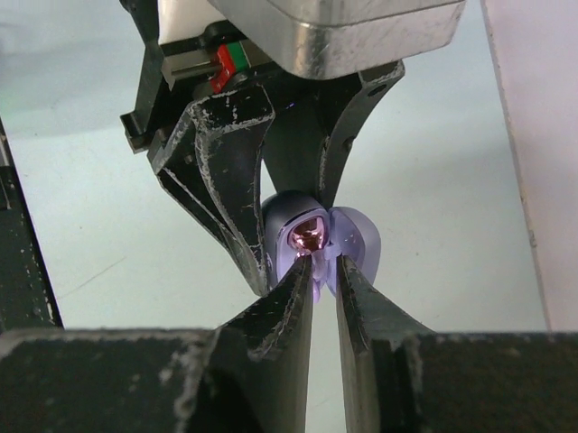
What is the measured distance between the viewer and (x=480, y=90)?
0.634 meters

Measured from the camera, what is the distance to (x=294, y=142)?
0.579 feet

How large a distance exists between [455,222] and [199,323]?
0.415 meters

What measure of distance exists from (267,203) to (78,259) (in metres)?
0.336

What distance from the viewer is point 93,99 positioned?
43.8 cm

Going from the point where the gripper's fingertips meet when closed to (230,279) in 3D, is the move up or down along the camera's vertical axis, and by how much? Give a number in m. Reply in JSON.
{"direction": "down", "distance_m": 0.059}

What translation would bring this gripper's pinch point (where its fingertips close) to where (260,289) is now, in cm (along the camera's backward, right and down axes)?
(-4.4, -2.7, 1.8)

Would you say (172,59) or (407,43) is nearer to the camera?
(407,43)

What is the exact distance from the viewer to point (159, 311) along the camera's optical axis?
45.2 cm

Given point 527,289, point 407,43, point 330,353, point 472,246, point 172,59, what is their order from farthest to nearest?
1. point 527,289
2. point 472,246
3. point 330,353
4. point 172,59
5. point 407,43

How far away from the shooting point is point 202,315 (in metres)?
0.468

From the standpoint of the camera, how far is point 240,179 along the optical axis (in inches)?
5.44

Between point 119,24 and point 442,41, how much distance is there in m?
0.466

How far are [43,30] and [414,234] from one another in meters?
0.518

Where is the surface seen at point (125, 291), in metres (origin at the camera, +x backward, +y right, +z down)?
(-0.441, -0.178, 0.083)

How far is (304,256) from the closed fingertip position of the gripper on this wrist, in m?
0.009

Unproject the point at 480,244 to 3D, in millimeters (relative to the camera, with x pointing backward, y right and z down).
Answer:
(-621, 319, 48)

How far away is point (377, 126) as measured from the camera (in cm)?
55.9

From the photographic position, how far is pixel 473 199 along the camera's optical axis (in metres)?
0.619

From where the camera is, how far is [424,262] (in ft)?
1.904

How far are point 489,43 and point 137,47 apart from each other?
0.565 m

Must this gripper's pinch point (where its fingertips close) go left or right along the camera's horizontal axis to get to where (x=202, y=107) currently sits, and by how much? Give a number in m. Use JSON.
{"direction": "left", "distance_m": 0.036}

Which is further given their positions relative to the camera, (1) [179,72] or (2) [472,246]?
(2) [472,246]

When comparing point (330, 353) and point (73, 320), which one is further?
point (330, 353)

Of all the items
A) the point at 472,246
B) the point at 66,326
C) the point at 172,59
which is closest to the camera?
the point at 172,59

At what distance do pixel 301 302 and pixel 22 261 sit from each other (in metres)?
0.411

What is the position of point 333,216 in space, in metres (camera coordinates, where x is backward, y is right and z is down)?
(-0.170, 0.020, 0.000)
